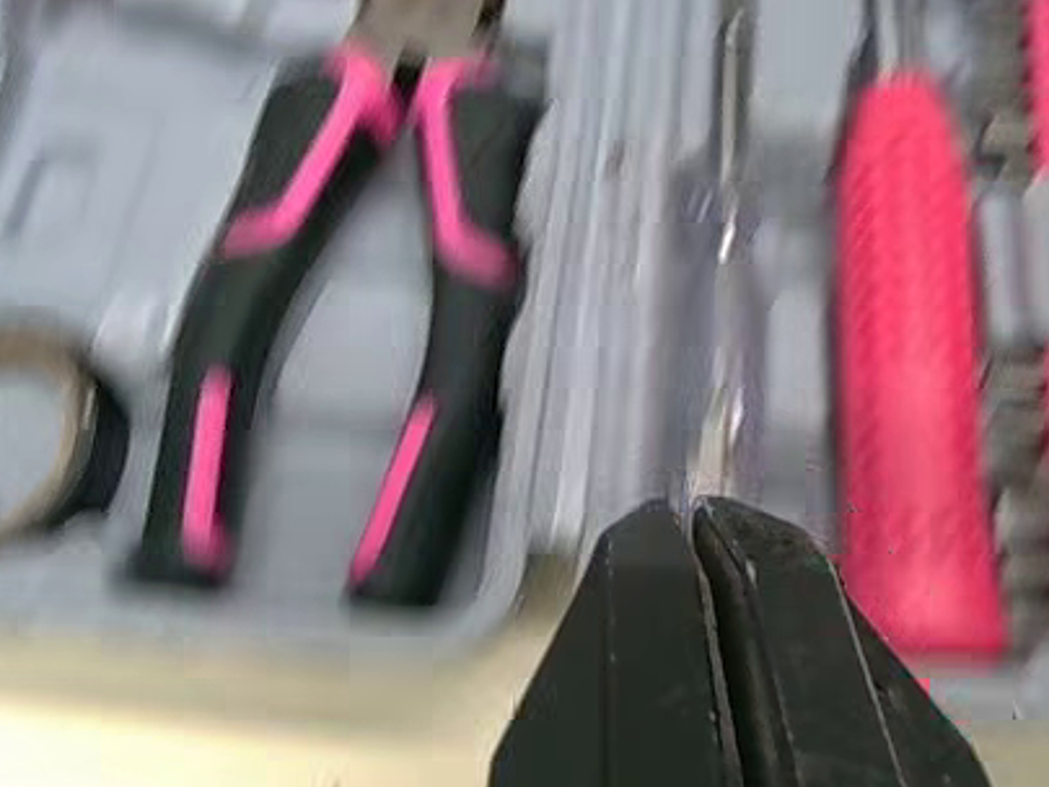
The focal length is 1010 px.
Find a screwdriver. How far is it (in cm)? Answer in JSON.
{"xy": [918, 547], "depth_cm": 14.2}
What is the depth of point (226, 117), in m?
0.188
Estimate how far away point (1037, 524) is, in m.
0.147
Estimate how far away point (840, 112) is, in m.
0.174
